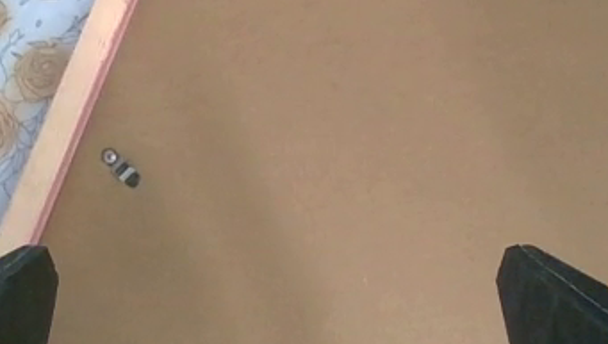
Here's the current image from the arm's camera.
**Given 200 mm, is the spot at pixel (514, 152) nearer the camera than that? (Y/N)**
N.

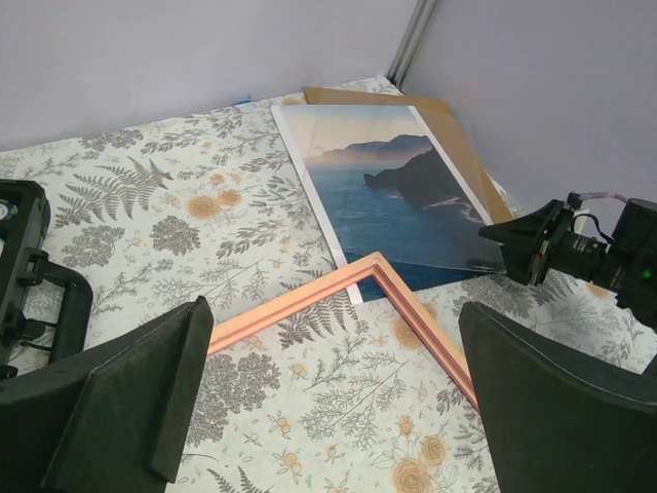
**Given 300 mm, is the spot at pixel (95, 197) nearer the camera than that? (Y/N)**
N.

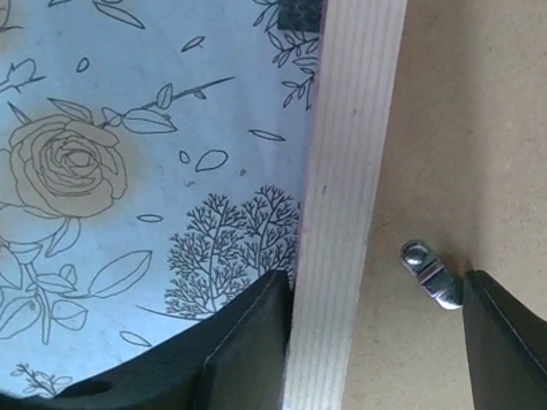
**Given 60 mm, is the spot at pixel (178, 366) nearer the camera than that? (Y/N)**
N.

